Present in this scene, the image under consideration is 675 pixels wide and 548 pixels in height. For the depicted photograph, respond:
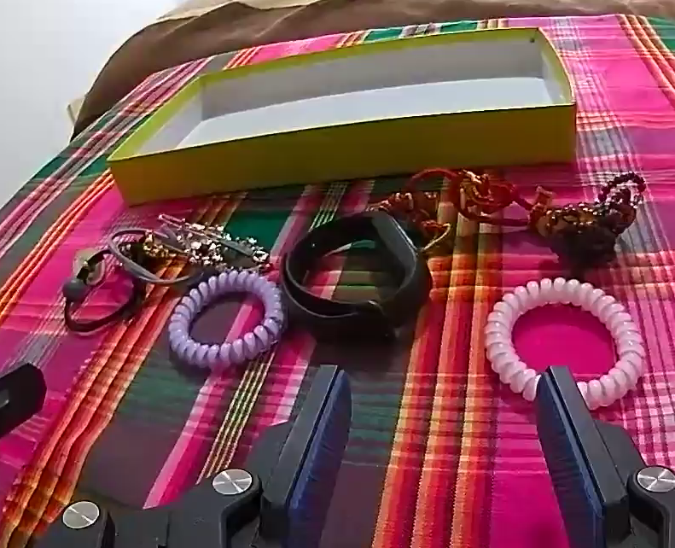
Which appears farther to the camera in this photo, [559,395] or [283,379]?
[283,379]

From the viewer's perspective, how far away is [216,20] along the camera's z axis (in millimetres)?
920

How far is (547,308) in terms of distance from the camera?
178 mm

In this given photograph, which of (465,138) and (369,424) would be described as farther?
(465,138)

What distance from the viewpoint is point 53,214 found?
0.354m

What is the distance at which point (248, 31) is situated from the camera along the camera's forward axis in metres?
0.869

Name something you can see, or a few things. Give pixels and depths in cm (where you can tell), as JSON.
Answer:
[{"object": "red-and-gold ornaments", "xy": [483, 196], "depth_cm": 21.0}, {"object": "white coil band", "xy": [563, 329]}, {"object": "black strap", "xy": [354, 282], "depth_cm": 21.6}]

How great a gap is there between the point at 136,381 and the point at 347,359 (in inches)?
3.53

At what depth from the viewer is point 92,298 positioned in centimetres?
25.7

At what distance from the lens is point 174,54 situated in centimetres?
89.0

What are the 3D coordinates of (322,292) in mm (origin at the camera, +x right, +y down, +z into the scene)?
(-6, 8, 218)

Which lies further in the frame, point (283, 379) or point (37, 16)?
point (37, 16)

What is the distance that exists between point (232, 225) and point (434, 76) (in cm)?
19.6

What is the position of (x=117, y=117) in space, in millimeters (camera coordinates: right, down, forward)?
(-228, -152, 483)

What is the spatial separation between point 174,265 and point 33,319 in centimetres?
9.3

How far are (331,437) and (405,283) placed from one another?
0.290 ft

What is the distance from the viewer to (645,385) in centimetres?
14.2

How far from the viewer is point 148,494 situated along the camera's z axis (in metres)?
0.159
